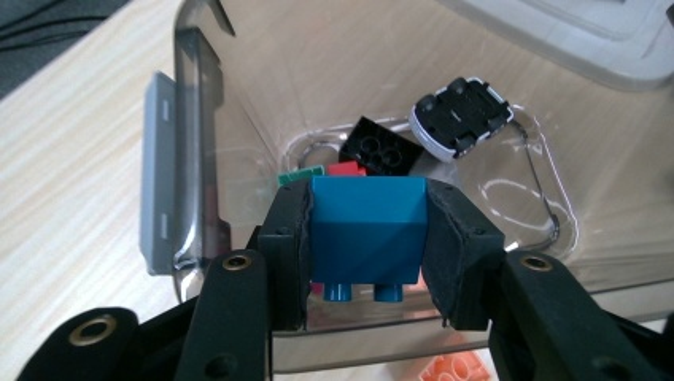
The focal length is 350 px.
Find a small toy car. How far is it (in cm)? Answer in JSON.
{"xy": [461, 118], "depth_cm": 21.4}
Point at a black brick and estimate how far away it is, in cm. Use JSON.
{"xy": [380, 148], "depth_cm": 23.3}
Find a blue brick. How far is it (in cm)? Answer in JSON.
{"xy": [367, 230], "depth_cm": 9.7}
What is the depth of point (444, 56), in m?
0.284
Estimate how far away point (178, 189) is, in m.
0.119
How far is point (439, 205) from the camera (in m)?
0.091
